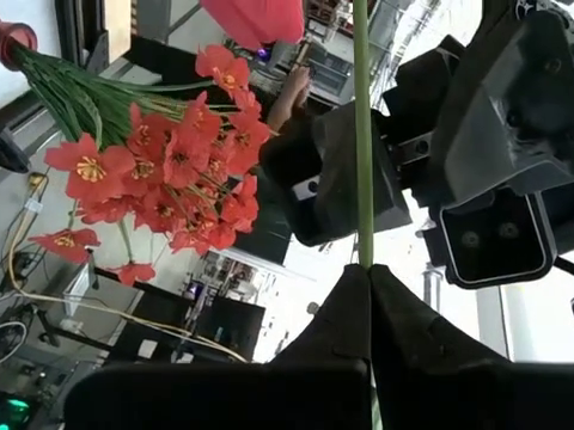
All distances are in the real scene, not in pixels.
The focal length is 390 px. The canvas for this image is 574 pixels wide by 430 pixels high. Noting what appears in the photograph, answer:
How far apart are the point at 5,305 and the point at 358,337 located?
8.963ft

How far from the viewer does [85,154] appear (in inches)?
7.52

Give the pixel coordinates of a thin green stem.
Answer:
(361,131)

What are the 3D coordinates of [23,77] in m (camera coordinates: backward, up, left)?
(-0.498, 0.166, 0.314)

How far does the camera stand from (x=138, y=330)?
279.9cm

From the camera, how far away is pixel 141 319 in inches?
110.73

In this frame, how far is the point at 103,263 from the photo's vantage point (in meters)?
3.349

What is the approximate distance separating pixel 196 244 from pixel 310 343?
218 mm

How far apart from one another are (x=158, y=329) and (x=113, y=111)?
266.9cm

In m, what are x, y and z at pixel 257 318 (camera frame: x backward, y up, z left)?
(-3.046, -0.808, 0.217)

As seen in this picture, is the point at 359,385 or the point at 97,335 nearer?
the point at 359,385

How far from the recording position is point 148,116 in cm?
24.3

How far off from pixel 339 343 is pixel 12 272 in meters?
2.636

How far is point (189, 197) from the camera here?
26.0 cm

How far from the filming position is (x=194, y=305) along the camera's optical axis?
2912 millimetres

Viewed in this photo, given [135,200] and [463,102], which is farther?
[135,200]

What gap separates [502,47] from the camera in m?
0.120

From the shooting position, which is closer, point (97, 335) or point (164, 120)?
point (164, 120)
